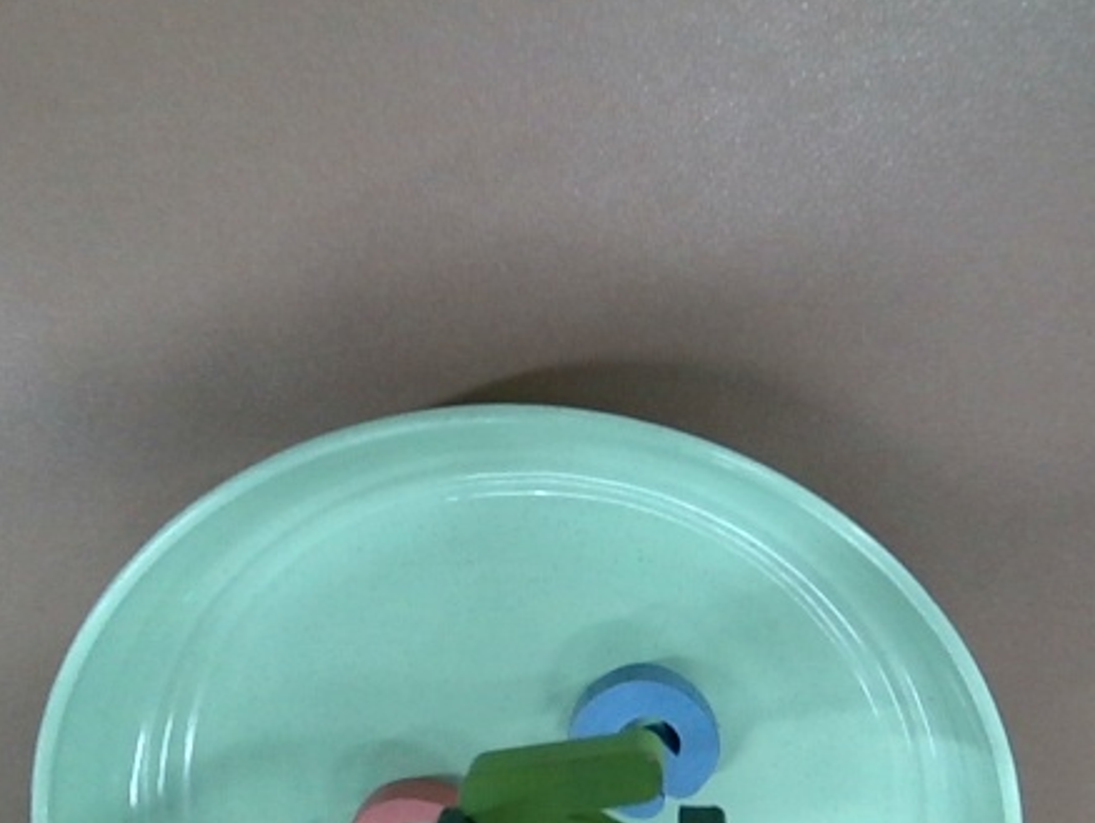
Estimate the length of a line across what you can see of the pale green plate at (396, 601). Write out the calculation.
Actual size ≈ 17.5 cm
Edge pixels: (49, 707), (979, 677)
Apparent size = √((979 − 49)² + (707 − 677)²) = 930 px
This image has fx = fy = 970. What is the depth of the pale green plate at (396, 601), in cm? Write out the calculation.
Depth = focal length × actual size / apparent size = 970 × 17.5 / 930 = 18.3 cm
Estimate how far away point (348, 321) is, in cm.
18.8
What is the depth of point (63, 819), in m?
0.194
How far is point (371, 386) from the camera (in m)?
0.192
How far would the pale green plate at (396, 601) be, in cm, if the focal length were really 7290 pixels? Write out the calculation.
Depth = focal length × actual size / apparent size = 7290 × 17.5 / 930 = 137.2 cm
